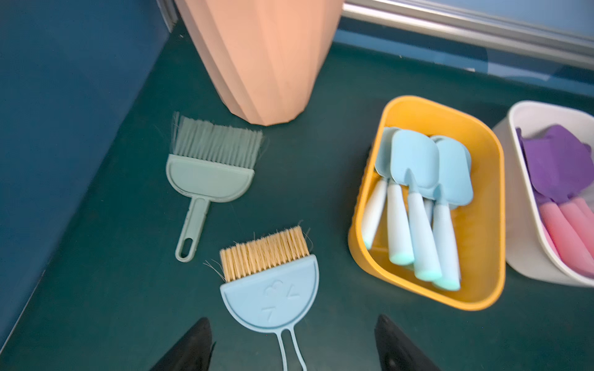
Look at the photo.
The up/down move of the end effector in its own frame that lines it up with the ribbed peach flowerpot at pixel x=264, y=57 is 11 cm up.
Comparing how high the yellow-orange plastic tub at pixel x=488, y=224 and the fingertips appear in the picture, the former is higher.
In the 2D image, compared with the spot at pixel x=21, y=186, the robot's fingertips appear lower.
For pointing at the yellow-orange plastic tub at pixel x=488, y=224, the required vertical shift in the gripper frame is down.
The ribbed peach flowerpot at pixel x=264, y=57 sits 22 cm from the gripper's fingertips.
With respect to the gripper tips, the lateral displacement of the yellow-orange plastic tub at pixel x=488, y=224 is 23 cm right.
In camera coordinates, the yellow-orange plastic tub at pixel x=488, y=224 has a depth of 24 cm.
